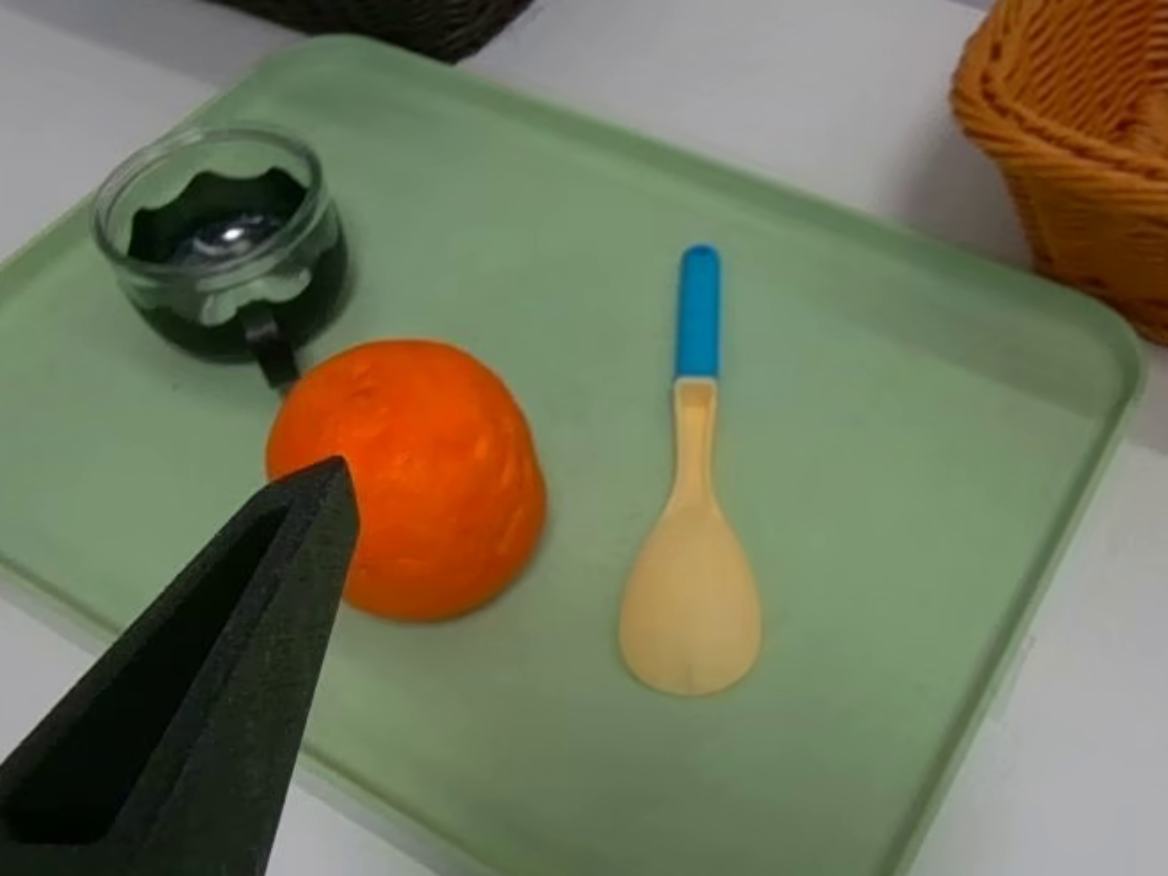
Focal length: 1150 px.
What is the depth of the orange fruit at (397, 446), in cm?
30.5
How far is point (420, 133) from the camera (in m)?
0.47
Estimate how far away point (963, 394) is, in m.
0.38
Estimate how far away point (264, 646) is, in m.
0.09
